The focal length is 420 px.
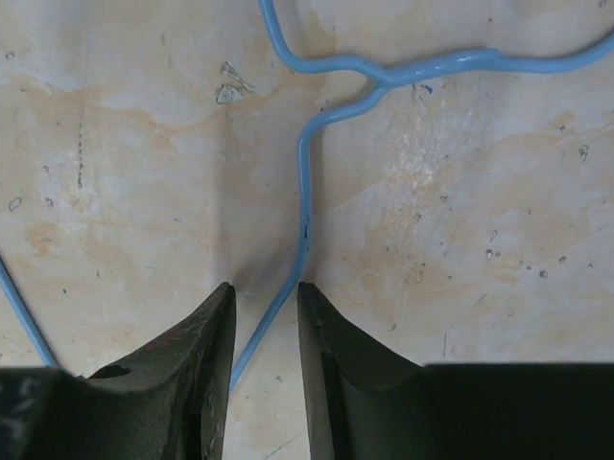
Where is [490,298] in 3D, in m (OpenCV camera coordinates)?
(0.066, 0.025, 0.153)

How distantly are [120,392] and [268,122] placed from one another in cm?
10.1

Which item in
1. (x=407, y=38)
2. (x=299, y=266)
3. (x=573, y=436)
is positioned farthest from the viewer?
(x=299, y=266)

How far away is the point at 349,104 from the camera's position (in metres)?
0.126

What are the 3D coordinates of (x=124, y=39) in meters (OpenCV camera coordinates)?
(-0.054, -0.056, 0.118)

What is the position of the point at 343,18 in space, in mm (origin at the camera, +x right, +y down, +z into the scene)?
(10, -59, 117)

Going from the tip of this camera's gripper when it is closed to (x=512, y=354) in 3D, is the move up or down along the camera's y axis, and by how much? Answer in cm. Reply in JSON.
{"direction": "down", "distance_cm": 2.6}

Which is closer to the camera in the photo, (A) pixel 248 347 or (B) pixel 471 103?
(B) pixel 471 103

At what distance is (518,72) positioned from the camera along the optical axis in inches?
4.85

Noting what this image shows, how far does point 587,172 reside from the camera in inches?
5.31

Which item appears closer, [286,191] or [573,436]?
[573,436]

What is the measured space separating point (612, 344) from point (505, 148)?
9.1 centimetres

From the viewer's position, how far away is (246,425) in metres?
0.177

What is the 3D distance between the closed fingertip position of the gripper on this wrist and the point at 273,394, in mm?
52

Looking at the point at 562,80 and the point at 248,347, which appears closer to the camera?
the point at 562,80

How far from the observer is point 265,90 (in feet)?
0.409

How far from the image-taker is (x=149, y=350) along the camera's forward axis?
8.4cm

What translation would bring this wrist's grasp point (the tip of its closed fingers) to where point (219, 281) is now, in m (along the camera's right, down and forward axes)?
(-0.018, -0.003, 0.002)

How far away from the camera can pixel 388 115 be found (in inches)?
5.02

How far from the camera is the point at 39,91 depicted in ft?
0.405

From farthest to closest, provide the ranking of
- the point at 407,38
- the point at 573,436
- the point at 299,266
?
the point at 299,266
the point at 407,38
the point at 573,436

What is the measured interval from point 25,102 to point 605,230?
0.633ft

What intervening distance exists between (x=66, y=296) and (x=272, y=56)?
0.117 m

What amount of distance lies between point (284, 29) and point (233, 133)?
34 millimetres

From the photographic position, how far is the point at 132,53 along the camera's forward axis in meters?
0.120

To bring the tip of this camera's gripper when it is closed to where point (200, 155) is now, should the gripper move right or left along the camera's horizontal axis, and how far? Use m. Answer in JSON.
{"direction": "left", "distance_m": 0.020}
